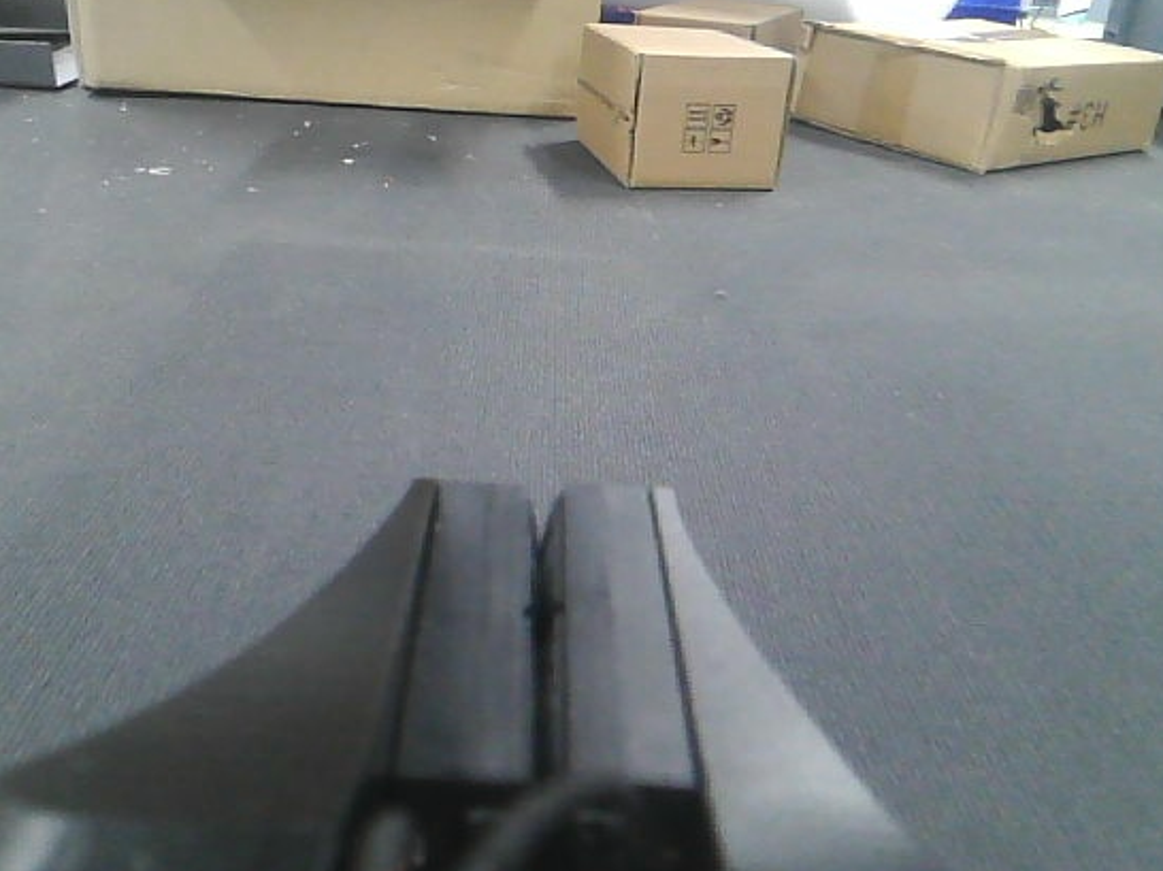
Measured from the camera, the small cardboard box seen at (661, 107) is 73.3 cm away.
